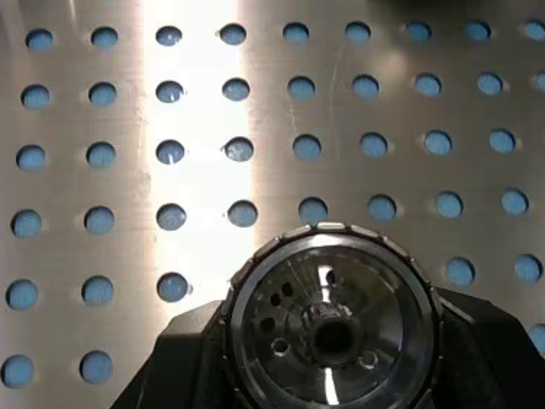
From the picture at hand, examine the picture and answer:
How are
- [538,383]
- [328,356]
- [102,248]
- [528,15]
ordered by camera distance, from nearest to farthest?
[538,383]
[328,356]
[102,248]
[528,15]

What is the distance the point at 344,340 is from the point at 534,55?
0.292 feet

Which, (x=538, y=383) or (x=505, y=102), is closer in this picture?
(x=538, y=383)

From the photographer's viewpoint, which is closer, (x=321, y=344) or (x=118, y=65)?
(x=321, y=344)

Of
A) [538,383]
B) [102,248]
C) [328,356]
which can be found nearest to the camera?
[538,383]

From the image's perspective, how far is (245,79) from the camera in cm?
13.5

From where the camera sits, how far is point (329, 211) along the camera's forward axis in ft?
0.401

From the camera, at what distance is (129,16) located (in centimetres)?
14.1

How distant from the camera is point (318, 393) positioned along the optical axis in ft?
0.310

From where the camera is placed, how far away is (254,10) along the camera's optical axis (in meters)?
0.142

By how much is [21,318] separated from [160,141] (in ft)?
0.155

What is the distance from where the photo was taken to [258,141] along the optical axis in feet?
0.423

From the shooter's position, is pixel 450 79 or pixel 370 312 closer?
pixel 370 312

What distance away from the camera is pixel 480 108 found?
13.3 cm

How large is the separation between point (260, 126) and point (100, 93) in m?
0.038

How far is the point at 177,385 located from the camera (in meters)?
0.077

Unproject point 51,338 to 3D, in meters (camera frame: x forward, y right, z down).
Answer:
(0.111, -0.044, 0.027)

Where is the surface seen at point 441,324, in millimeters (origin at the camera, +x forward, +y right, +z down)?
(95, 28, 20)

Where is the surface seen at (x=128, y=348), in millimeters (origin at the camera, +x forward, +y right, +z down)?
(111, -28, 28)

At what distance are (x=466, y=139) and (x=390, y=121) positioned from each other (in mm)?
17

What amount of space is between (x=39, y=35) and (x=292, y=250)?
0.281ft

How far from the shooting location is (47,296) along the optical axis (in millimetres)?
115

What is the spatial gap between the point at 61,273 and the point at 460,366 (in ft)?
0.258
